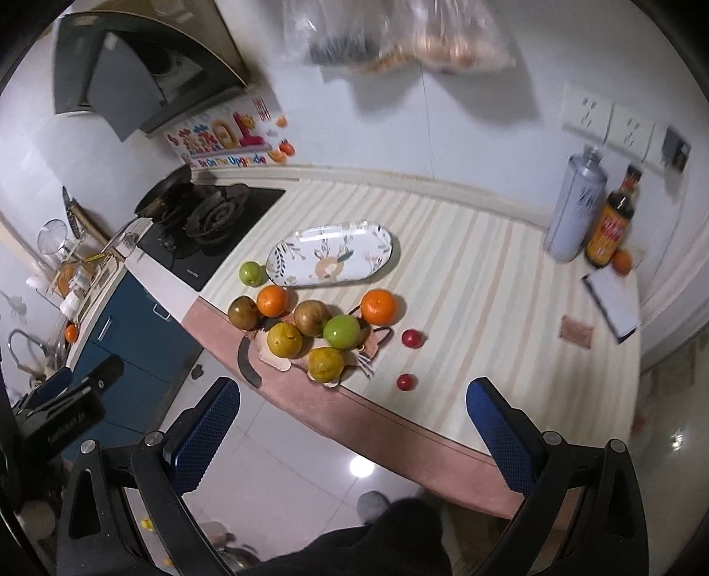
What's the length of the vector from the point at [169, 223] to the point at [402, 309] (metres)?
About 0.983 metres apart.
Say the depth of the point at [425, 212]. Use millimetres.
Roughly 588 millimetres.
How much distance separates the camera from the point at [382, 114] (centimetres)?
The depth is 48.6 centimetres.
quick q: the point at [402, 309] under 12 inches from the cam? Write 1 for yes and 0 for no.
0
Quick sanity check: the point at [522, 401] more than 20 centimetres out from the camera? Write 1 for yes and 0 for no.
1
